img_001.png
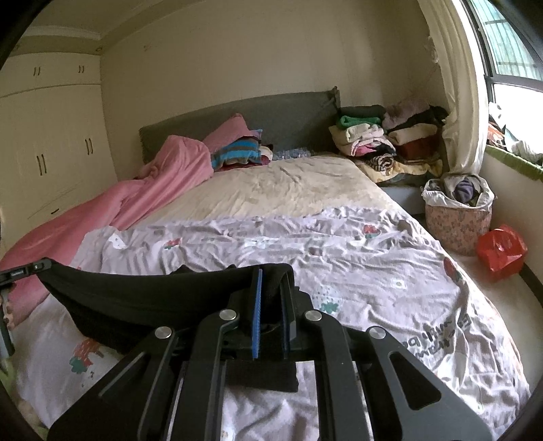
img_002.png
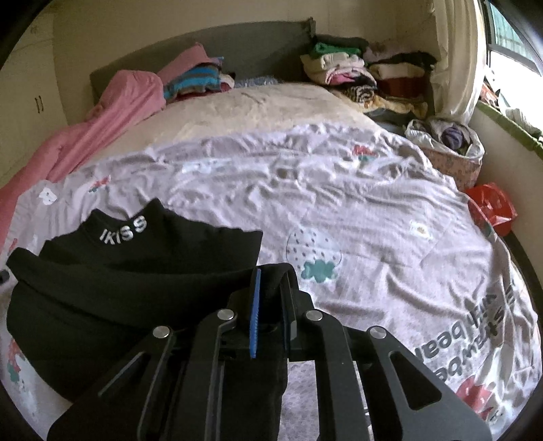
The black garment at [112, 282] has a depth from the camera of 15 centimetres.
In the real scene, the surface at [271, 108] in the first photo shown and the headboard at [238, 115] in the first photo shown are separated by 32 centimetres, point to point.
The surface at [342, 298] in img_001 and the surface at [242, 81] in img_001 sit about 221 centimetres from each other.
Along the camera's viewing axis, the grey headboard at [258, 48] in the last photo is 122 centimetres out.
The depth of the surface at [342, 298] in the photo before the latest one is 35 centimetres.
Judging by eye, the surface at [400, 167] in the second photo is 31 centimetres from the camera.
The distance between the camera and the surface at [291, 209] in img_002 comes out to 26 centimetres.
